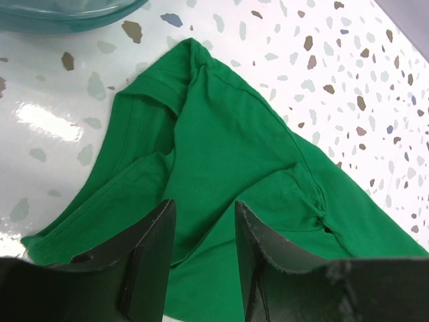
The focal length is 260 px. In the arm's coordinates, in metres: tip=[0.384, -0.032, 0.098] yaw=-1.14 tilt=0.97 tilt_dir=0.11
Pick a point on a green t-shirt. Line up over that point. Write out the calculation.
Green t-shirt: pixel (228, 134)
Going straight down, the gripper lands at: (166, 197)
Error right in the picture ≈ 0.059 m
Error up in the picture ≈ 0.057 m
Picture right, in the arm's axes = (cos(yaw), sin(yaw)) = (cos(-1.14), sin(-1.14)) = (0.418, -0.909)
Picture up, in the arm's axes = (-sin(yaw), cos(yaw)) = (0.909, 0.418)
Move = error right * picture right + error up * picture up = 0.059 * (0.418, -0.909) + 0.057 * (0.909, 0.418) = (0.076, -0.030) m
New position = tip + move = (0.384, -0.032) + (0.076, -0.030) = (0.460, -0.062) m
Length of the move = sqrt(0.076^2 + (-0.030)^2) = 0.082 m
Lined up to begin with (within 0.02 m)? 0.082 >= 0.02, so no
